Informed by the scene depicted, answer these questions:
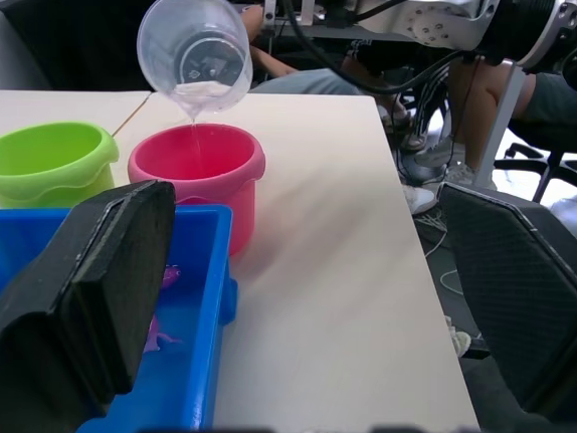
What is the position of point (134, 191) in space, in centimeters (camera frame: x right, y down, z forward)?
(-3.1, -0.5, 7.9)

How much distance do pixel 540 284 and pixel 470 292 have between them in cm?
2.1

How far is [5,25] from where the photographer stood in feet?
2.902

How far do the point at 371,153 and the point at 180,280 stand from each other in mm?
308

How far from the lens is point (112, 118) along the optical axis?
0.605 metres

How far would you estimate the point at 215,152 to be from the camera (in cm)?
38.2

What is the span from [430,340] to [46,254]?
0.933ft

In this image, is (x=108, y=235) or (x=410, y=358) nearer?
(x=108, y=235)

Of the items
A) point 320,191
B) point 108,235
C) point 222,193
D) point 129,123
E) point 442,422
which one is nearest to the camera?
point 108,235

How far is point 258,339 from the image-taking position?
0.943 feet

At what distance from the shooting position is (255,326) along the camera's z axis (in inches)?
11.71

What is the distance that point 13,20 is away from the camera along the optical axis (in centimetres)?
86.3

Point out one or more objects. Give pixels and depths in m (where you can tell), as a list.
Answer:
- tilted clear cup [194,47]
- pink bucket [199,164]: 0.388 m

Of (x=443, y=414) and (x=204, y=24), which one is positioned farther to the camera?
(x=204, y=24)

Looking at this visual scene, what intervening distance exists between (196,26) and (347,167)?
240 millimetres

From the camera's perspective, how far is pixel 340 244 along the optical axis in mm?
375

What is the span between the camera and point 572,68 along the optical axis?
30.3 centimetres

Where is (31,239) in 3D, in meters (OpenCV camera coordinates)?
(-0.194, 0.017, 0.293)
